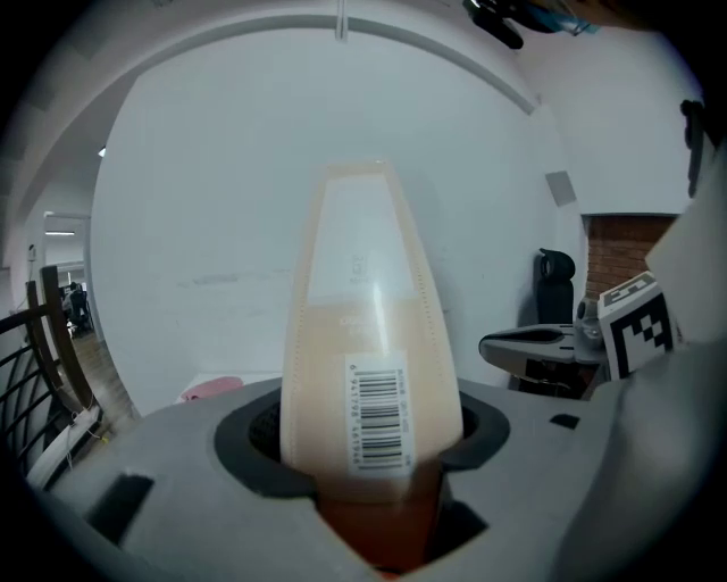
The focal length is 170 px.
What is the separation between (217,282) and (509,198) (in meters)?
1.10

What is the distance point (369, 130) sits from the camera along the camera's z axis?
39.3 cm

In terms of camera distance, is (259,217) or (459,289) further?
(459,289)

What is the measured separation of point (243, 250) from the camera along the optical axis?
1.230ft

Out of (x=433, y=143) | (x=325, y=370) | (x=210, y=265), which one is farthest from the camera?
(x=433, y=143)

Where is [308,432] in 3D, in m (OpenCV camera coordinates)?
(-0.025, 0.064, 0.062)

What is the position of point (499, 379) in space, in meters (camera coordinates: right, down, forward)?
(0.750, 0.495, 0.741)

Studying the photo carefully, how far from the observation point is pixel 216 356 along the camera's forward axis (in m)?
0.39

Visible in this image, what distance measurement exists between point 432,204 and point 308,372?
557 millimetres

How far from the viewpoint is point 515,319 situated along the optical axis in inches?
26.75

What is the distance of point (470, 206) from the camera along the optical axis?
0.51 meters

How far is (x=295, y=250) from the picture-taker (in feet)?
1.34

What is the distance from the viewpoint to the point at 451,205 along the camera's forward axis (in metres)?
0.49

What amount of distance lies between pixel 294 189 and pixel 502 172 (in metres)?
0.83

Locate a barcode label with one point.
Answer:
[377, 415]

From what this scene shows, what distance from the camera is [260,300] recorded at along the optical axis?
0.41 meters

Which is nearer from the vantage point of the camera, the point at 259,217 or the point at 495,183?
the point at 259,217

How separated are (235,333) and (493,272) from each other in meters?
0.91
